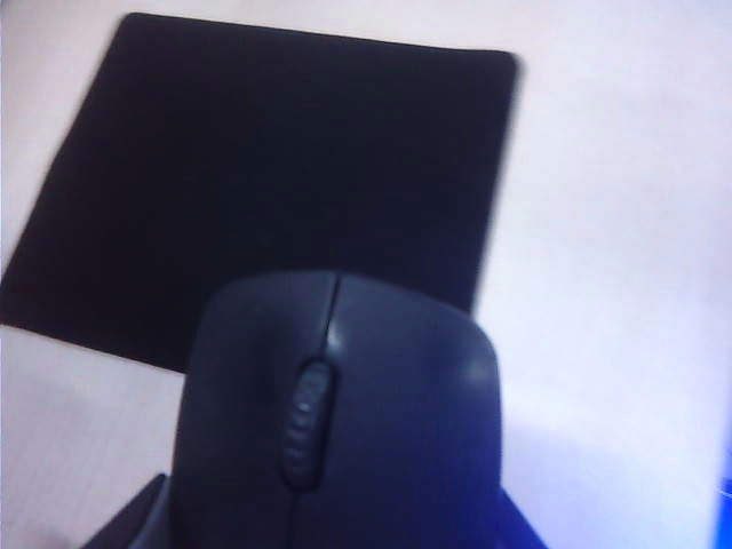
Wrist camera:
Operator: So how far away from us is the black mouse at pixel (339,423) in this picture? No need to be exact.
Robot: 7 cm.
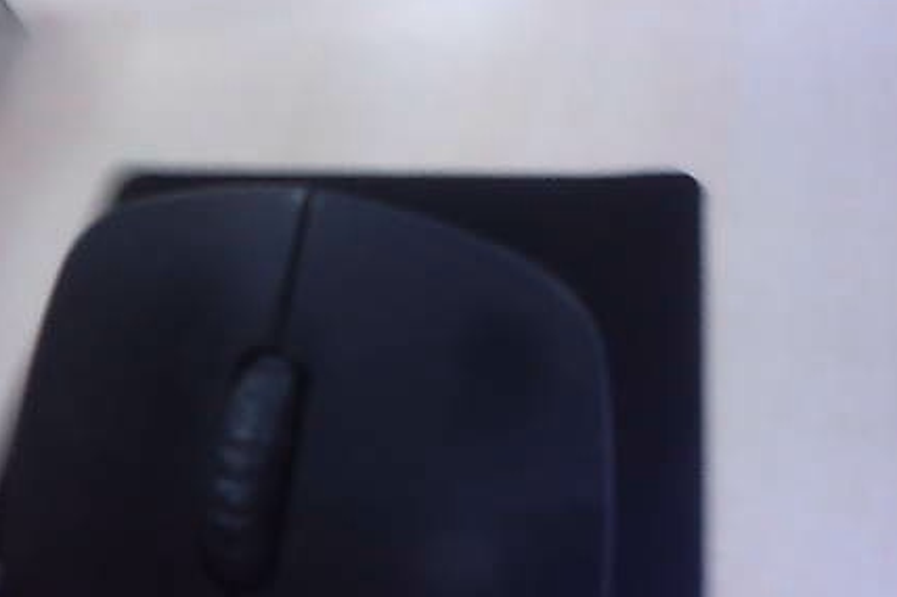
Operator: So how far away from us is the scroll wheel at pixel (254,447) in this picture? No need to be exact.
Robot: 7 cm.
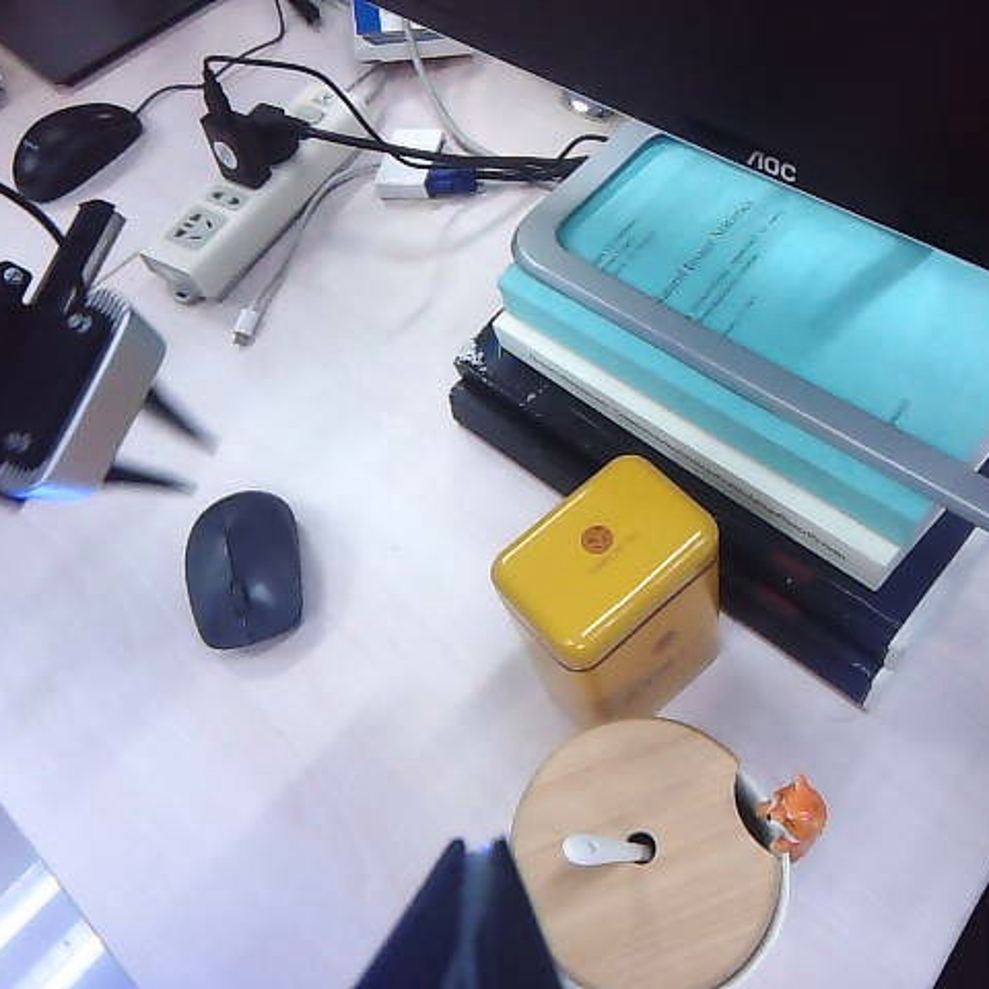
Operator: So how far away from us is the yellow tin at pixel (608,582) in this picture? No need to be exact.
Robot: 37 cm.
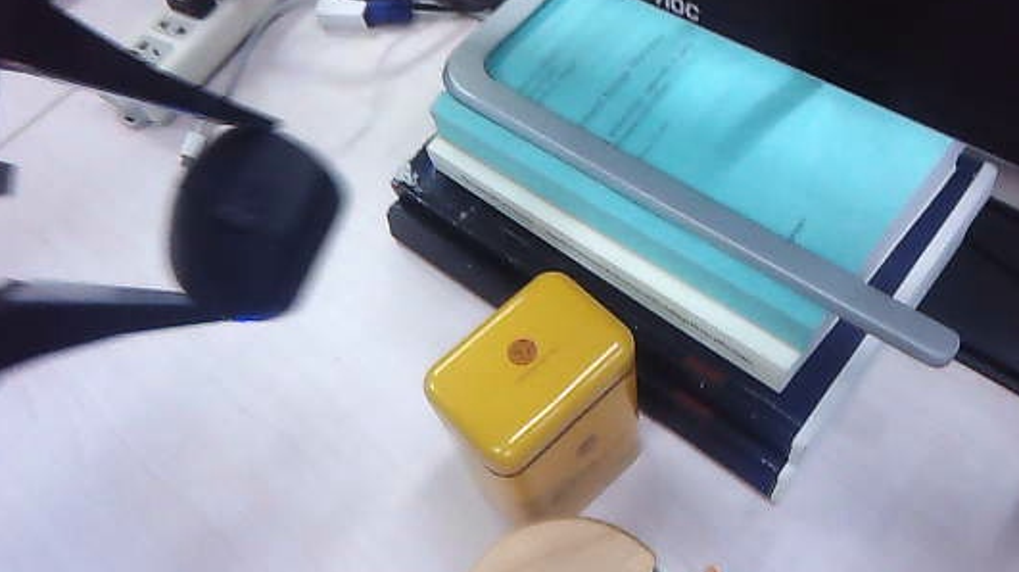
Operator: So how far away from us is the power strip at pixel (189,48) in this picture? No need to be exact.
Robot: 64 cm.
